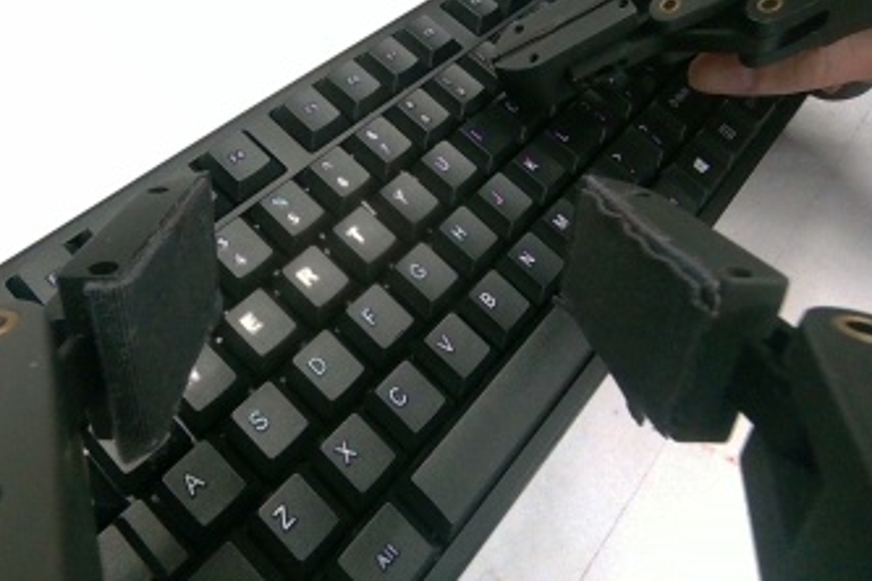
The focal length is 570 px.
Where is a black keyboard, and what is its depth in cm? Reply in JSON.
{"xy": [396, 375], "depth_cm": 13.9}
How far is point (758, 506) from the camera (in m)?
0.07
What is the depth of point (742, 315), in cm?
7.5
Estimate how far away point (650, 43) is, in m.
0.16
